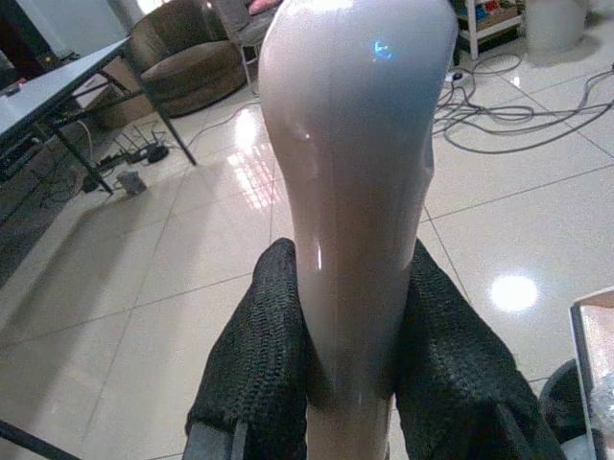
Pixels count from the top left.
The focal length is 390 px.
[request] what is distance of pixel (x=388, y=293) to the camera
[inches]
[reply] ~2.4 in
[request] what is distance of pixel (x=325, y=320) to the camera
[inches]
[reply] ~2.5 in
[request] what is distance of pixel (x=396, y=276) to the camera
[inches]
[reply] ~2.4 in
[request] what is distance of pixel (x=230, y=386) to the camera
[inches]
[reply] ~2.1 in
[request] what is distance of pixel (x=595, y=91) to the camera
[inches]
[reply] ~44.5 in
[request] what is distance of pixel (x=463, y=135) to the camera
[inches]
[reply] ~47.7 in
